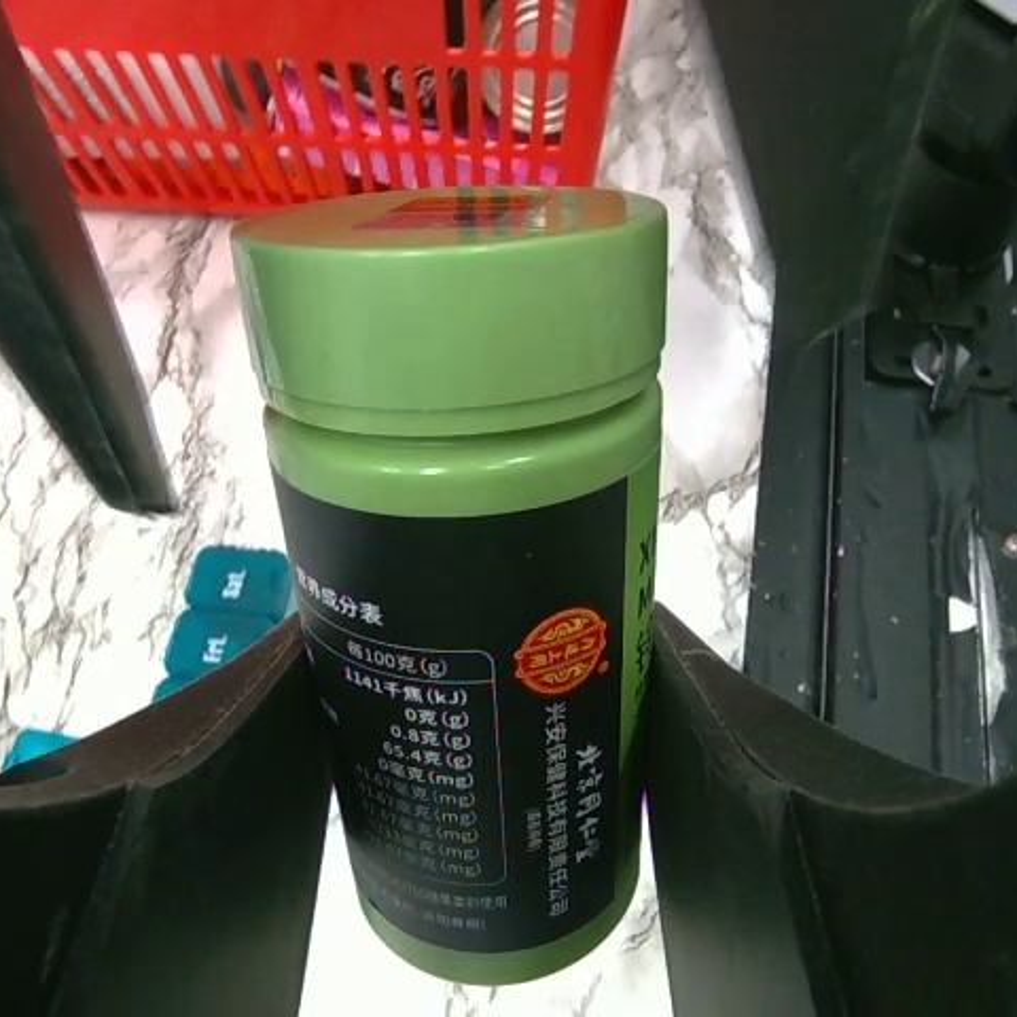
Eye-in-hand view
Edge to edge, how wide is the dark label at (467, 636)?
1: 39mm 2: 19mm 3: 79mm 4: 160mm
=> 1
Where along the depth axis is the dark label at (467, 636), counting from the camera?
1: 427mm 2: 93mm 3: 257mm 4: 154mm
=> 2
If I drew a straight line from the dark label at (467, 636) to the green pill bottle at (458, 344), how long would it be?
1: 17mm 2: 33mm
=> 2
